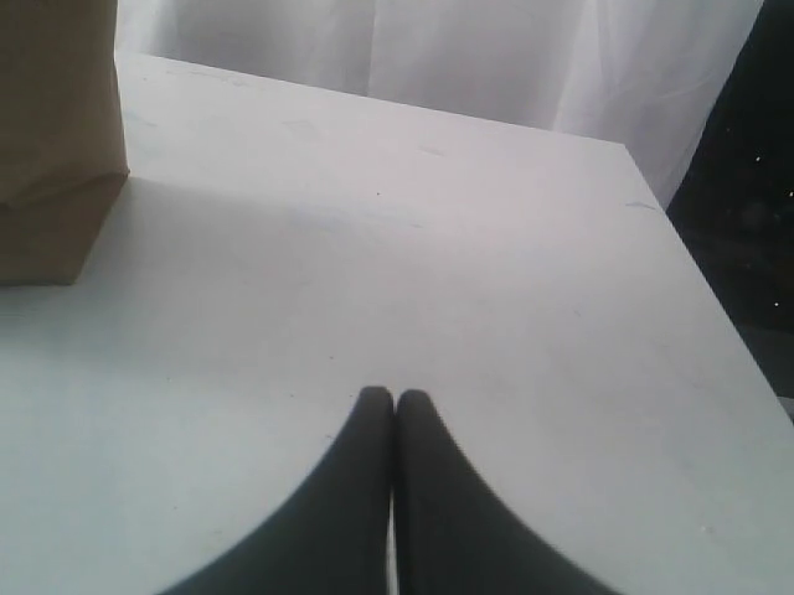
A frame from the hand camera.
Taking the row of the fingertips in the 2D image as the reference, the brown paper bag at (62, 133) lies above it.
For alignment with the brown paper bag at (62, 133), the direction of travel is left.
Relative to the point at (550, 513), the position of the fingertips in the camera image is higher.
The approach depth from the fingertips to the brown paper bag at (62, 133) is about 240 millimeters.
